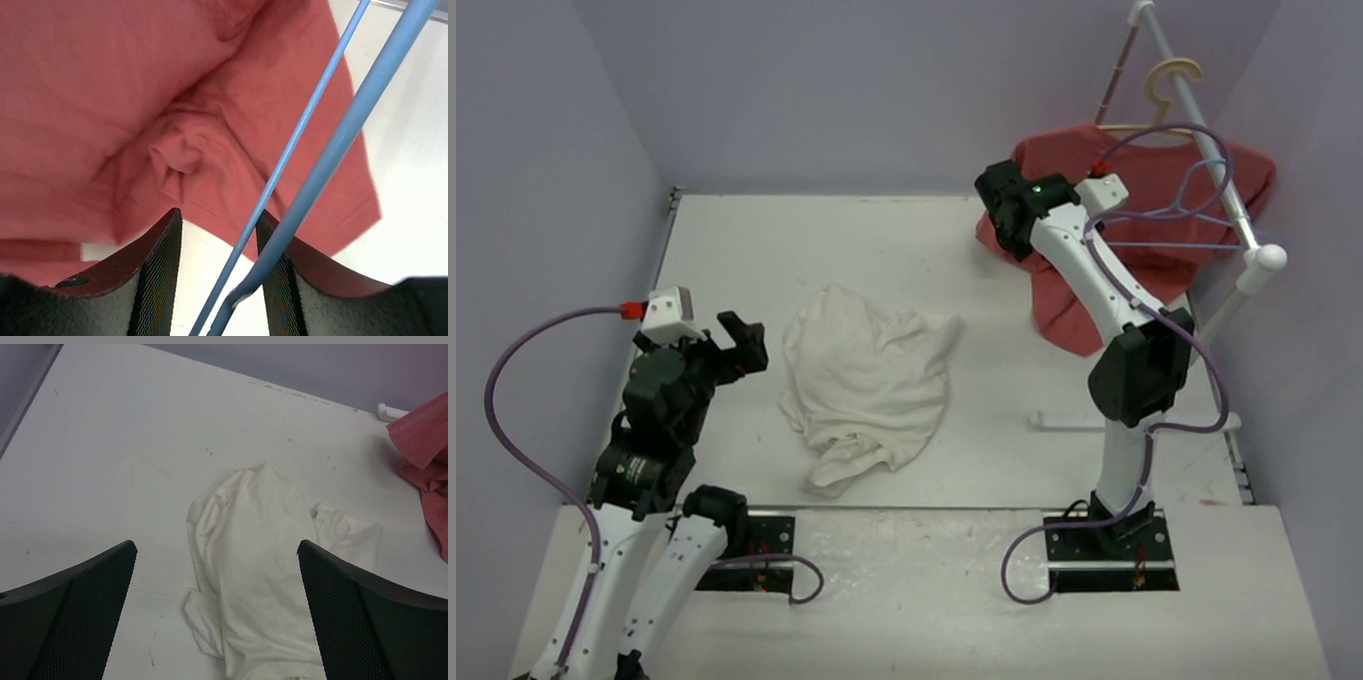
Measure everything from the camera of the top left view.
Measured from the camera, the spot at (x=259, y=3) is 385mm away.
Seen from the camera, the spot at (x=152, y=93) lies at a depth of 312mm.
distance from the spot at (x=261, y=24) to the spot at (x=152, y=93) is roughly 175mm
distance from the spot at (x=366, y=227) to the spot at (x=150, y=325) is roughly 307mm
